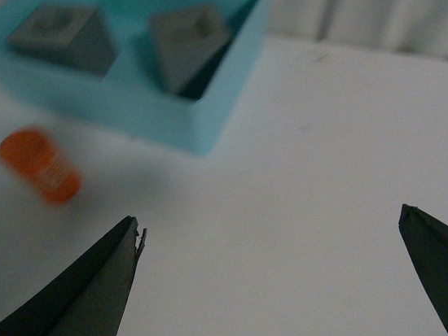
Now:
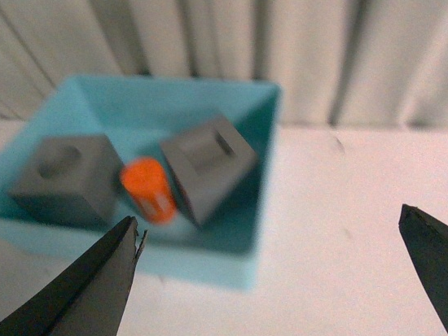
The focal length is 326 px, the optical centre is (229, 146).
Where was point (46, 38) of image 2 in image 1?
out of view
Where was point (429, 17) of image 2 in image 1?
out of view
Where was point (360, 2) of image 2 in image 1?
out of view
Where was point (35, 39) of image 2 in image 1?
out of view
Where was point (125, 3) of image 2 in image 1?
out of view
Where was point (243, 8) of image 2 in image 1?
out of view
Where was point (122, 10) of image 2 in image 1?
out of view
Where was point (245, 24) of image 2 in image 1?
out of view
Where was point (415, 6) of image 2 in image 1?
out of view
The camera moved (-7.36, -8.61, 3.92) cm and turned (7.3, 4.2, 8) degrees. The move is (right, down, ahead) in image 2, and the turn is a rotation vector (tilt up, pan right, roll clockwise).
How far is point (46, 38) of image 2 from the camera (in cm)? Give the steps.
Match in image 1: out of view, so can't triangulate
Estimated depth ≈ 42.2 cm
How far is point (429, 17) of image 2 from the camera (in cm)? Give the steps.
Match in image 1: out of view, so can't triangulate
Estimated depth ≈ 32.5 cm
